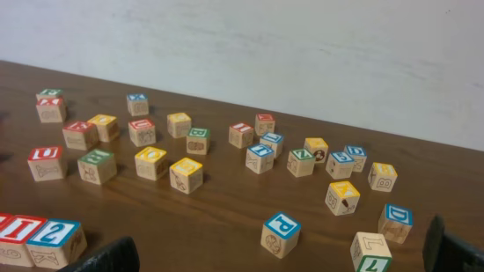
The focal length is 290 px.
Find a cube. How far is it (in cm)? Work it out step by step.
Location: (280, 228)
Edge pixels: (269, 250), (290, 218)
Apparent span = sqrt((290 - 269)^2 + (250 - 218)^2) = 38 px
Physical span ≈ 4.0 cm
Depth = focal length * physical span / apparent span = 290 * 4.0 / 38 = 30.5 cm
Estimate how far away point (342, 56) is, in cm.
55.0
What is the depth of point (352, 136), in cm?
57.6
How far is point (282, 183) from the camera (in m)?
0.409
